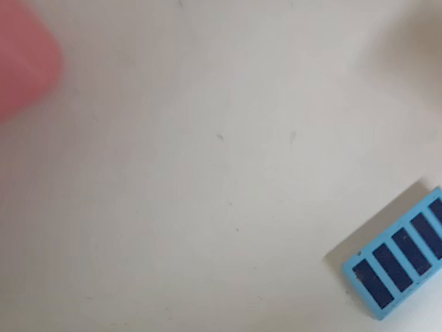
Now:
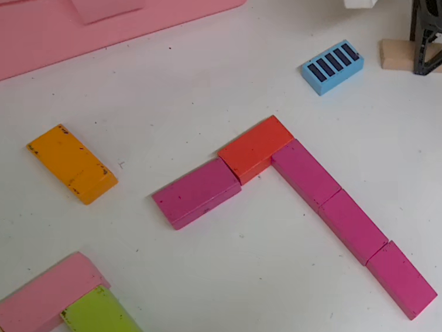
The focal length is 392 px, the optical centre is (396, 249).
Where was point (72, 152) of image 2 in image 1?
out of view
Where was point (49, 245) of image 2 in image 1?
out of view
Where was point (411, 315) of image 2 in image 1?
out of view
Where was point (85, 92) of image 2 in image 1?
out of view
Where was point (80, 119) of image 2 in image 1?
out of view
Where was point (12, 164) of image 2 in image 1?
out of view
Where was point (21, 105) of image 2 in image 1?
out of view
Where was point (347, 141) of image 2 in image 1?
out of view
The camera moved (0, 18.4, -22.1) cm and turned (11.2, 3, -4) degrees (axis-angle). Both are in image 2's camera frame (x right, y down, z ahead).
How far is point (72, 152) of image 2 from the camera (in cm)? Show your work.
Match in image 1: out of view, so can't triangulate
Estimated depth: about 29.8 cm
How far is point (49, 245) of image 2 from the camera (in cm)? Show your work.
Match in image 1: out of view, so can't triangulate
Estimated depth: about 28.7 cm
